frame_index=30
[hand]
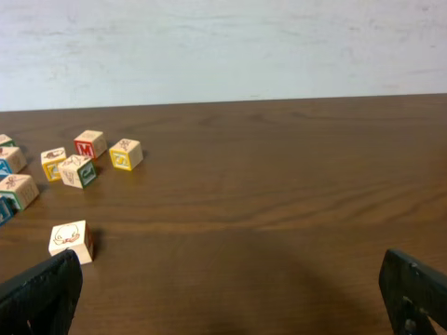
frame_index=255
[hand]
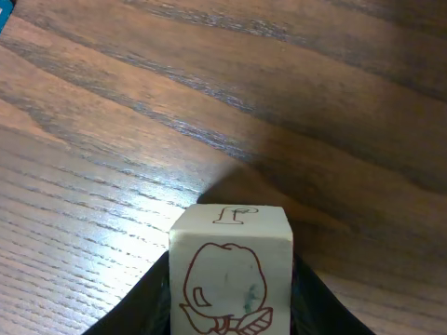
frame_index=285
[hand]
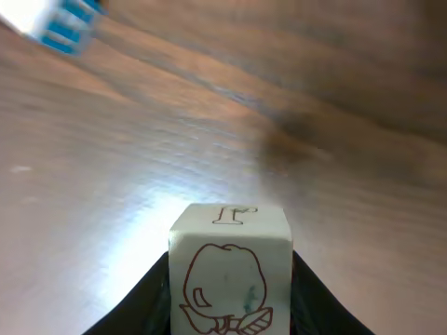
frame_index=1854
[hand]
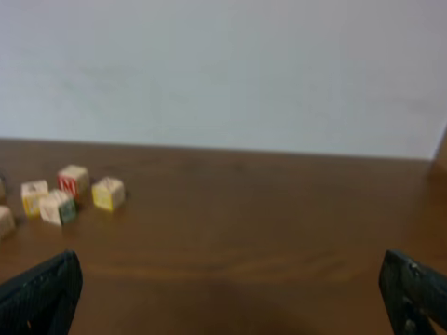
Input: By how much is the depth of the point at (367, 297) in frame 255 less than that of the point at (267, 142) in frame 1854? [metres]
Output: 0.540 metres.
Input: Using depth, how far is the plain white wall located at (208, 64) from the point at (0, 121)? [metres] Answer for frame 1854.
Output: ~0.416 metres.
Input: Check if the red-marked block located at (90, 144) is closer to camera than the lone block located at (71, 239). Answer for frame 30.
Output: No.
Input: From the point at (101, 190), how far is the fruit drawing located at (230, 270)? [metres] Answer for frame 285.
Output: ~0.112 metres.
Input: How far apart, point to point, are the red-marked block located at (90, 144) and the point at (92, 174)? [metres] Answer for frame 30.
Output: ~0.054 metres.
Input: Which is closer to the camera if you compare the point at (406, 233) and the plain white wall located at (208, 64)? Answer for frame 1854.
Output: The point at (406, 233).
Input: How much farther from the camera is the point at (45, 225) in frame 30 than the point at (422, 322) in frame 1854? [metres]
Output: 0.251 metres.
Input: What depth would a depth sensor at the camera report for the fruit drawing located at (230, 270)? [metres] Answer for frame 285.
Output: ~0.075 metres.
